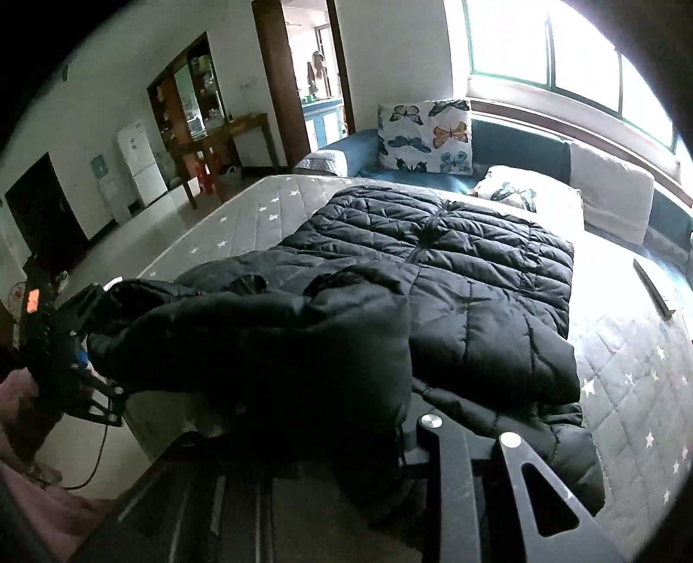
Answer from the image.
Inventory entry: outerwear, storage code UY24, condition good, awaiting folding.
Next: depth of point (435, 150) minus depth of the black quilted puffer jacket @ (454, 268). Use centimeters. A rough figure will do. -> Point (435, 150) sits 110cm further back.
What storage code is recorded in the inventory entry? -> UY24
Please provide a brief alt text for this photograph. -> A black quilted puffer jacket lies on a grey bed surface in a living space, with gripper equipment in the foreground.
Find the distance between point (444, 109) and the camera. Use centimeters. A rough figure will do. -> It's 124cm away.
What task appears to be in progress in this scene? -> A garment appears to be being handled, possibly in order to fold or arrange it.
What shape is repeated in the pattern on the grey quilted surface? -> The grey quilted surface is decorated with small white stars.
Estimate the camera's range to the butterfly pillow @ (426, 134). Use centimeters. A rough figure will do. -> The butterfly pillow @ (426, 134) sits about 137cm away.
